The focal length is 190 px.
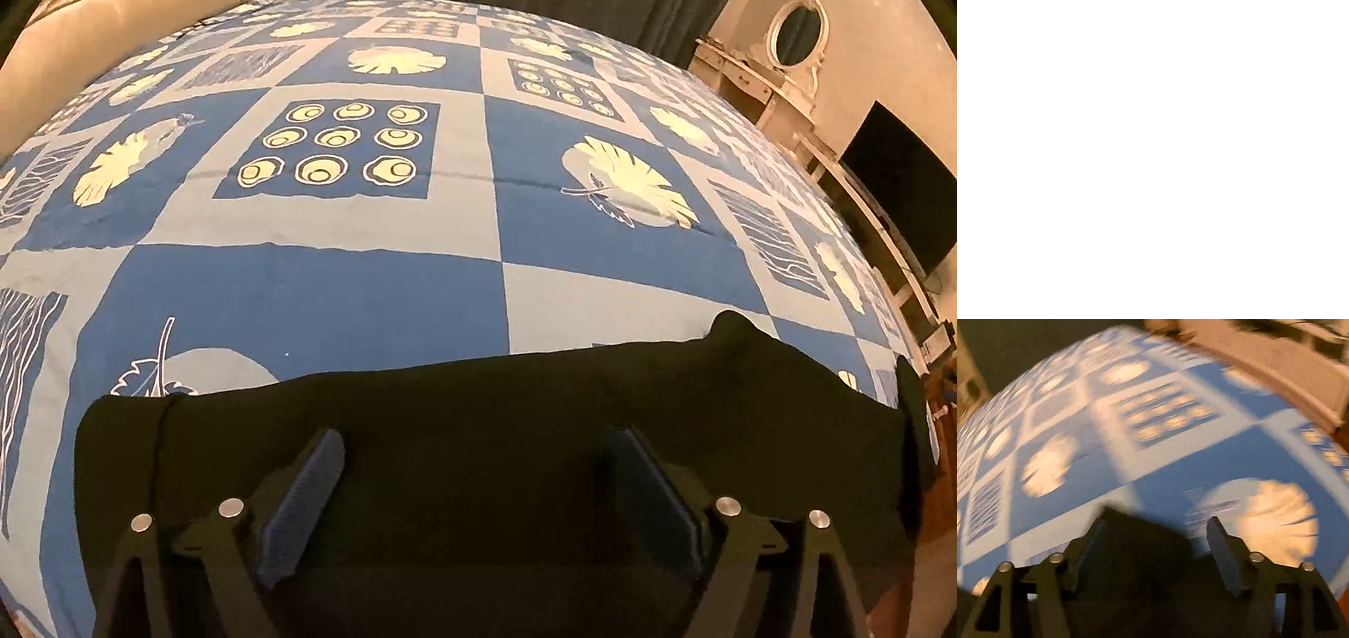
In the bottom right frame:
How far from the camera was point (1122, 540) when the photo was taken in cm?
18.9

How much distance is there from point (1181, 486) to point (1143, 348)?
0.576 m

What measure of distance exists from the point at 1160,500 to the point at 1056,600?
0.169 meters

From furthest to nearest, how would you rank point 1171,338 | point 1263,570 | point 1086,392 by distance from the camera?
point 1171,338 → point 1086,392 → point 1263,570

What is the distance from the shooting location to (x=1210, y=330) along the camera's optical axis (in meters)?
1.266

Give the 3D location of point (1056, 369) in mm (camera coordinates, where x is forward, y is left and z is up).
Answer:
(695, 460, 503)

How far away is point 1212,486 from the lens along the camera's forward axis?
20.7cm

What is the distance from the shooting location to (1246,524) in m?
0.173

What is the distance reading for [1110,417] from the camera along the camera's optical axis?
12.84 inches

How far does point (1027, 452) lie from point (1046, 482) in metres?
0.132

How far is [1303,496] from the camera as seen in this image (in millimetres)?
169

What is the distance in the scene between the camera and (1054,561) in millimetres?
71

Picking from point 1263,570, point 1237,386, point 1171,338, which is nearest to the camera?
point 1263,570

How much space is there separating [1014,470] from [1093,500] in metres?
0.242

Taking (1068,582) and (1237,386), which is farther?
(1237,386)

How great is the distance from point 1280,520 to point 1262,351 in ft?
4.454

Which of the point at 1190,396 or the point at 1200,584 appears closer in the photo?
the point at 1200,584

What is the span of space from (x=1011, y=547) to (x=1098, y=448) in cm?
21.7

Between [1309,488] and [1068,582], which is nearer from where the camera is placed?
[1068,582]

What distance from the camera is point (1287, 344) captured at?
699 millimetres

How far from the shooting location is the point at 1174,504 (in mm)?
206

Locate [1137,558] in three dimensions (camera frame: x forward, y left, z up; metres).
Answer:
(0.174, 0.015, -0.078)

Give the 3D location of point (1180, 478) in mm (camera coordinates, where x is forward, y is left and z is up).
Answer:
(223, -33, 0)
